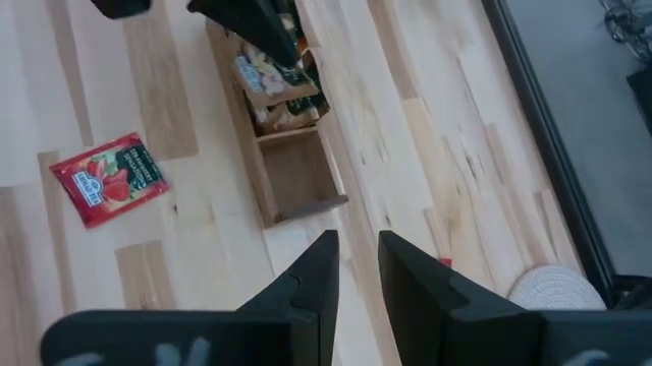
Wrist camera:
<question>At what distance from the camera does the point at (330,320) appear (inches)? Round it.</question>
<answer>3</answer>
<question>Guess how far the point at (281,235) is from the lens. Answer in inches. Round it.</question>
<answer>14</answer>
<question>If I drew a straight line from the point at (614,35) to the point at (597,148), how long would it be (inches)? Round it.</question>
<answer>39</answer>
